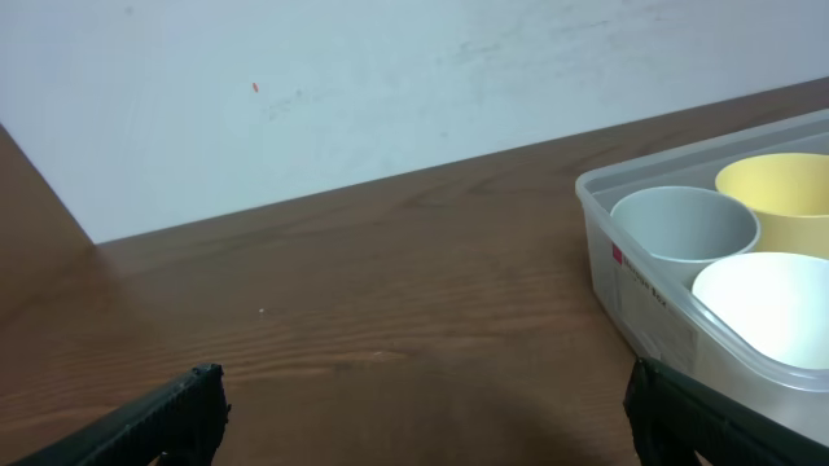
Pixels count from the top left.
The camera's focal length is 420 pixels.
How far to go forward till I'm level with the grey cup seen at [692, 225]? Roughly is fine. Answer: Around 17 centimeters to go.
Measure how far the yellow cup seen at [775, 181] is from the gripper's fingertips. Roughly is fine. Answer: 30 centimeters away.
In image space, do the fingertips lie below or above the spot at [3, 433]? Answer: In the shot, the fingertips are above the spot at [3, 433].
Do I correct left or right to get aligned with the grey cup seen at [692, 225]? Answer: That's right.
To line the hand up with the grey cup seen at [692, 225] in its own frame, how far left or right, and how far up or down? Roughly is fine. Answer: It's 17 centimeters to the right and 4 centimeters down in the gripper's frame.
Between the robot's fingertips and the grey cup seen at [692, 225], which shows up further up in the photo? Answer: In the photo, the grey cup seen at [692, 225] appears further up.
